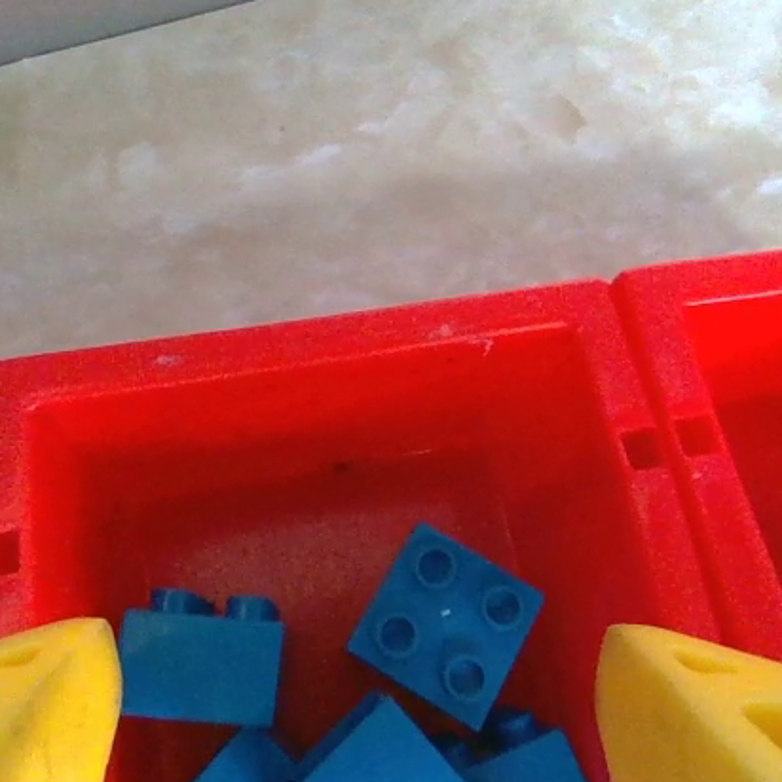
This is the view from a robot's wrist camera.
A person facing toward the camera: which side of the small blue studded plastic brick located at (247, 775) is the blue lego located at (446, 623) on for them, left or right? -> Left
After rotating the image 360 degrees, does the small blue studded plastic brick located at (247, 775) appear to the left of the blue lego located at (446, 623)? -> Yes
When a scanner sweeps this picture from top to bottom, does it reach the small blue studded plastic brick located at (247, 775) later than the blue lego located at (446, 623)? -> Yes
